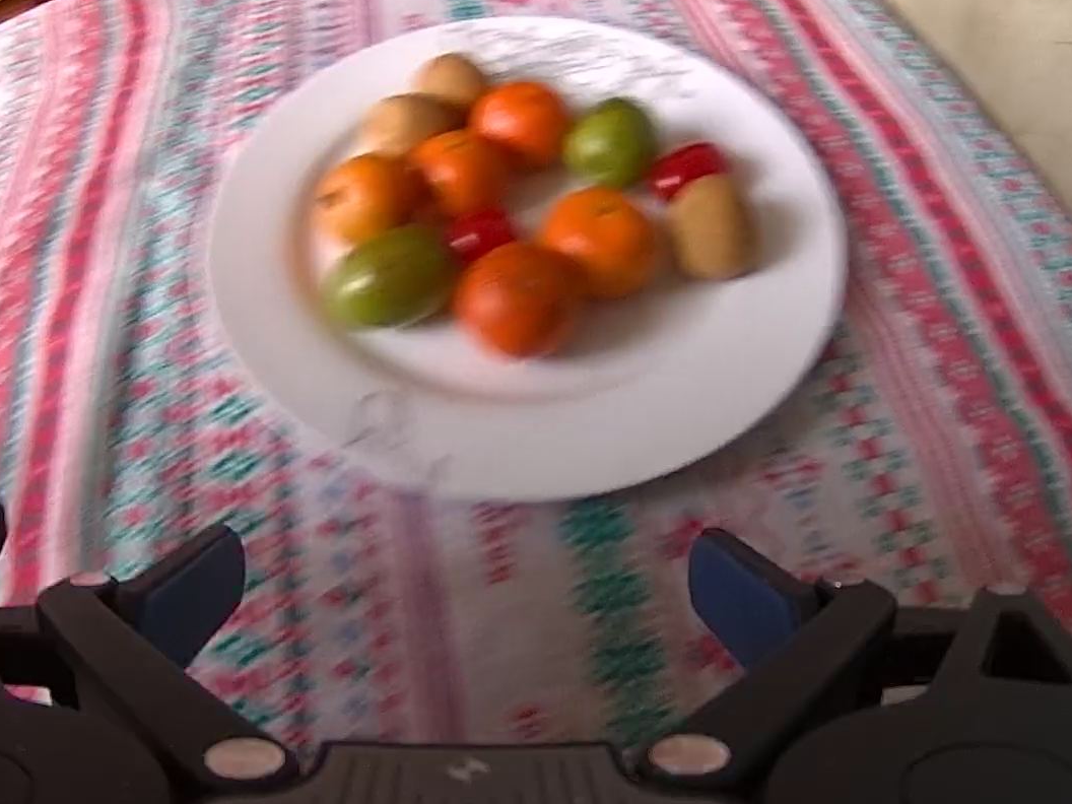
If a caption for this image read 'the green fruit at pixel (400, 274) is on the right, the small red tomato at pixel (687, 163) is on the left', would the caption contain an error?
yes
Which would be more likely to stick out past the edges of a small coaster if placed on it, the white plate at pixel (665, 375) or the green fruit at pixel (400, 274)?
the white plate
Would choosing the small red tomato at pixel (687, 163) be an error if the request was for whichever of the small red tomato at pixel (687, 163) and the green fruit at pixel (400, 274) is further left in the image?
yes
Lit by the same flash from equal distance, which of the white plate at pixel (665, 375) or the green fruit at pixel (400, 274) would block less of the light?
the green fruit
